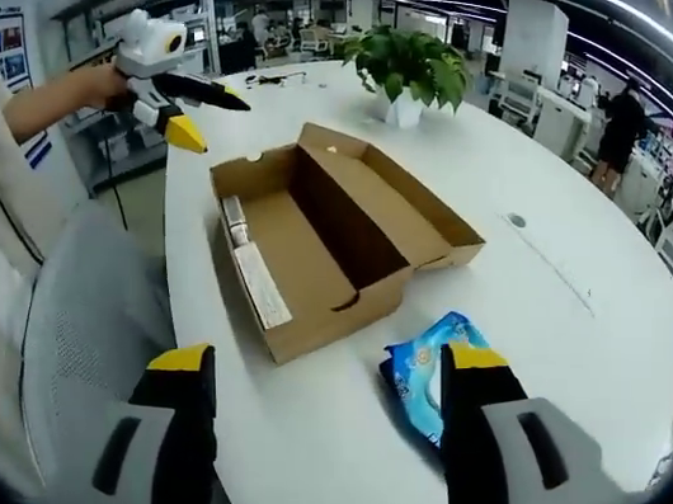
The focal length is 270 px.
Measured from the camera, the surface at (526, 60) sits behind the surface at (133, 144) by four feet.
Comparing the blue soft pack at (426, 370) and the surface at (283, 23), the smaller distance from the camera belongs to the blue soft pack at (426, 370).
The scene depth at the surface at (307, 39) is fourteen feet.
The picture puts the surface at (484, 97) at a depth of eleven feet.
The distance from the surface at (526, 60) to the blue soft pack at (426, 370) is eighteen feet.
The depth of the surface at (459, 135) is two feet.
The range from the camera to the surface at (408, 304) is one foot.
